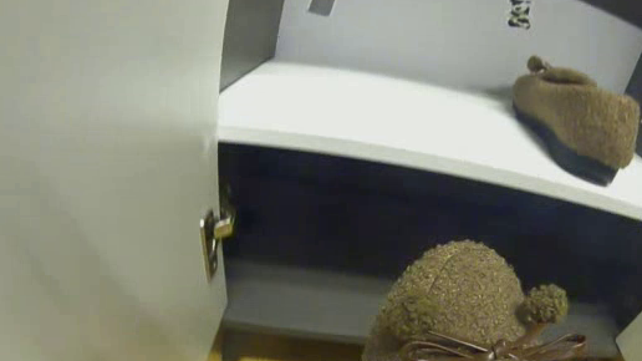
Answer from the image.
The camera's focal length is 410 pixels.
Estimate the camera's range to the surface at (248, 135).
429 mm

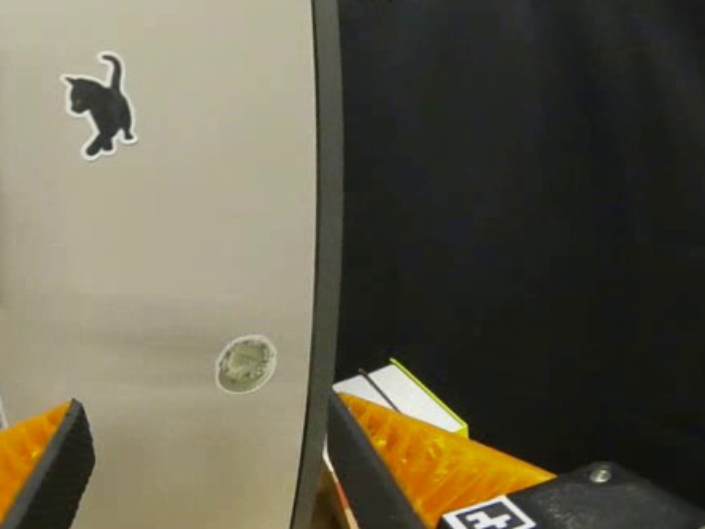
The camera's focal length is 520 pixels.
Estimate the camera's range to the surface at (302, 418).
352 mm

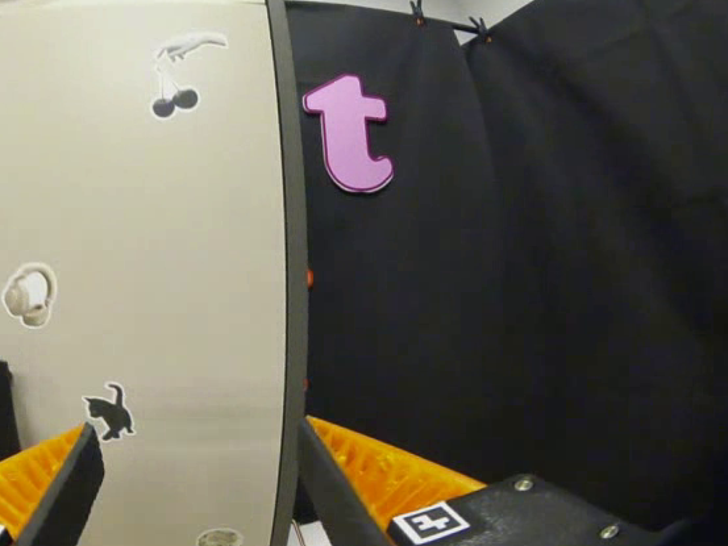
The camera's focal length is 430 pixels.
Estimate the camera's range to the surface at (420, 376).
907 mm

